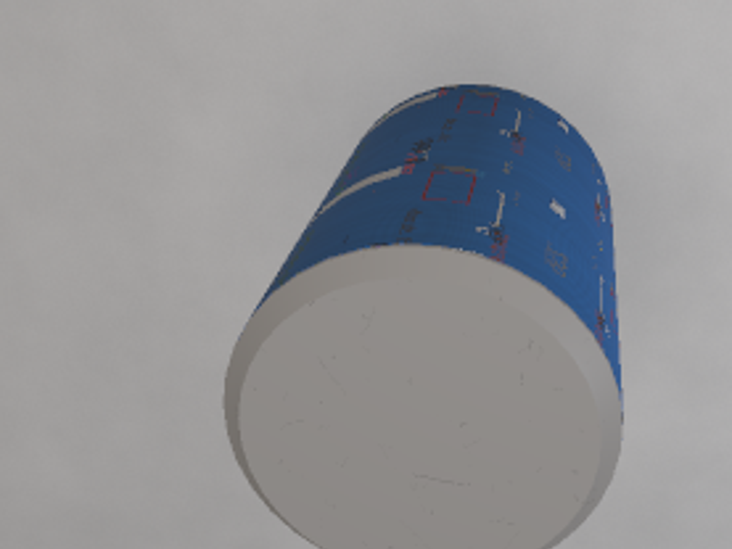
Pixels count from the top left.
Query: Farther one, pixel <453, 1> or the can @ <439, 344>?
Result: The more distant is pixel <453, 1>.
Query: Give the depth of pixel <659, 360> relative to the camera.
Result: It's roughly 291 millimetres from the lens.
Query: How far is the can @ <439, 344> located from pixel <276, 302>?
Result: 29 millimetres
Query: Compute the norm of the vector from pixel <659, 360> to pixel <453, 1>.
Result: Best guess: 119 millimetres.
